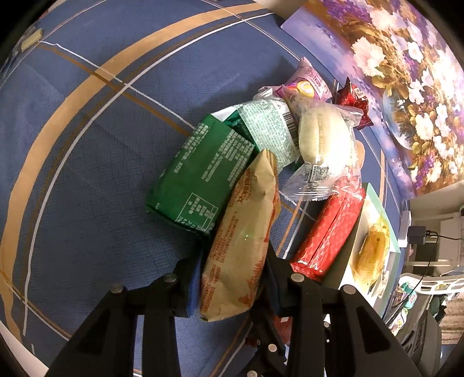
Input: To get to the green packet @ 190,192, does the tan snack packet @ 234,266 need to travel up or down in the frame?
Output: up
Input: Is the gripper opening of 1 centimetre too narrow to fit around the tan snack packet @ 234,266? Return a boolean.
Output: true
